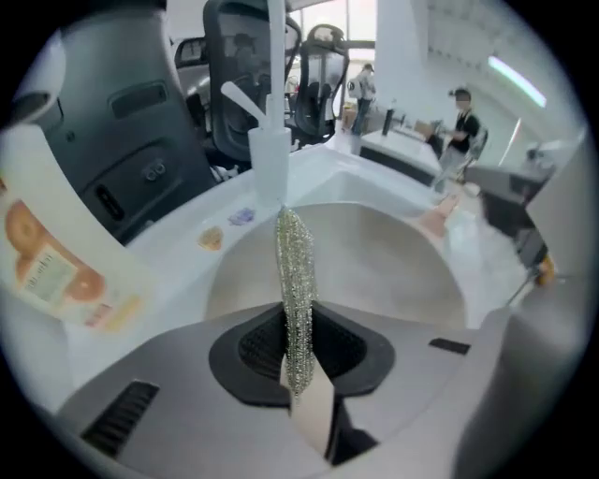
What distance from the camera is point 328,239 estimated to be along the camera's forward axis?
250mm

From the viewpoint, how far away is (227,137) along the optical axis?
430 mm

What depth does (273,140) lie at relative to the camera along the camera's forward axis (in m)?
0.160

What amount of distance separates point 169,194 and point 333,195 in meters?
0.396

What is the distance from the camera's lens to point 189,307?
0.132 metres

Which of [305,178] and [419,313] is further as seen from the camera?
[305,178]

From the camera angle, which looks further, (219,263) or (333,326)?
(219,263)

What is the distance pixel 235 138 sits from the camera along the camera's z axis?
457mm

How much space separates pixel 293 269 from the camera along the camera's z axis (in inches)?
3.63

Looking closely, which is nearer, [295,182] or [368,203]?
[295,182]

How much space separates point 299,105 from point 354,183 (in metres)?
0.834

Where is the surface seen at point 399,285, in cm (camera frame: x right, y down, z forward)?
(16.9, 8.4, 19.9)

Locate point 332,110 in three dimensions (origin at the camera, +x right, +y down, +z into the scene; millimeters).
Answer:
(261, -932, 832)

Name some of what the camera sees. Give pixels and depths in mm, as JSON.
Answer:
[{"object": "pan", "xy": [384, 272], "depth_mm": 220}, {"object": "scrubber", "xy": [296, 272], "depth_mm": 93}]

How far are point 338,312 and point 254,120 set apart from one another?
67.0cm

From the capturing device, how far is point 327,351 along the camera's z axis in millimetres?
77

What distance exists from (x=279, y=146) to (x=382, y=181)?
9.93 inches

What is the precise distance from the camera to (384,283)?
8.49 inches
